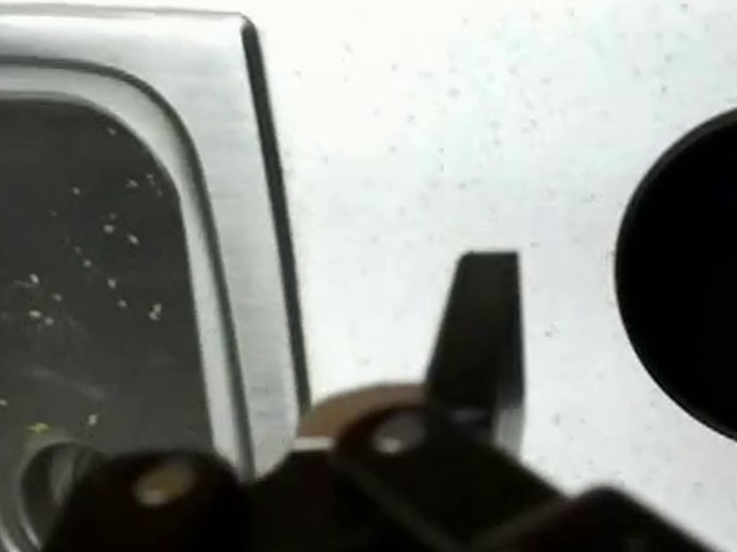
From the lens, point [641, 95] is about 468 mm away.
Given point [306, 290] and point [665, 105], the farther one from the lens is point [306, 290].
In this photo, of point [136, 277] and point [518, 134], the more distant one is point [136, 277].
From the viewpoint of this photo, point [326, 55] is 510 mm away.
Looking through the camera, point [73, 230] is about 700 mm away.
Straight-line distance, point [641, 95] to point [665, 105]: 9 mm.
